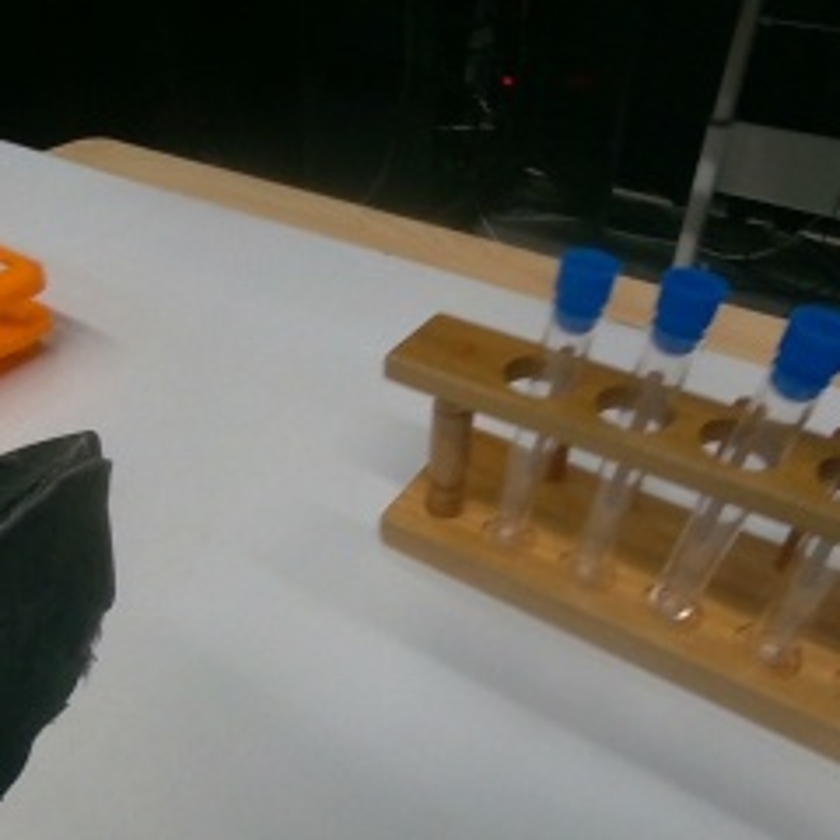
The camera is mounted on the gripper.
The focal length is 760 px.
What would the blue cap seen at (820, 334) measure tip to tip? 2.3cm.
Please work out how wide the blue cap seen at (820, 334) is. 1.5cm.
